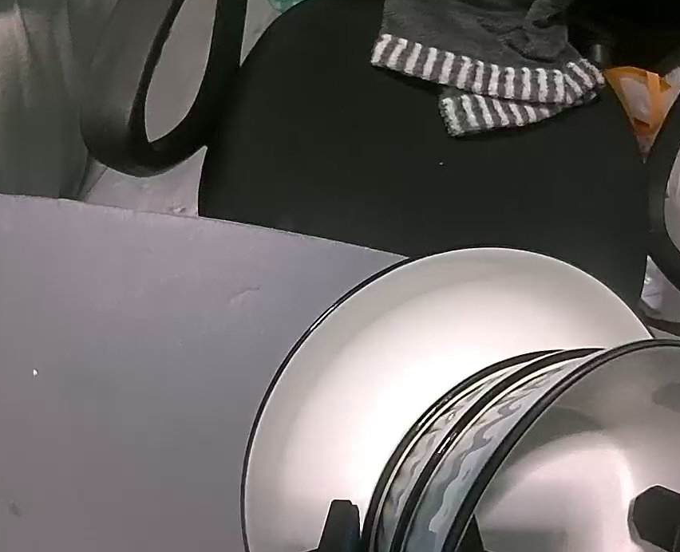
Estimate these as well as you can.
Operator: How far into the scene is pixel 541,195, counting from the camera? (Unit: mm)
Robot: 463 millimeters.
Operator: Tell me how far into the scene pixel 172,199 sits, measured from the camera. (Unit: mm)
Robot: 866 millimeters.
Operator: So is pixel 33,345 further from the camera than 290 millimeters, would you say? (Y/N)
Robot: N.
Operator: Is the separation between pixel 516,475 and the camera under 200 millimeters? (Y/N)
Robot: Y.
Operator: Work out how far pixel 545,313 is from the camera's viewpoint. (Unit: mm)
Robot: 172 millimeters.
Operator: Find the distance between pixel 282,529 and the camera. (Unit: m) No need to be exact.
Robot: 0.14 meters.
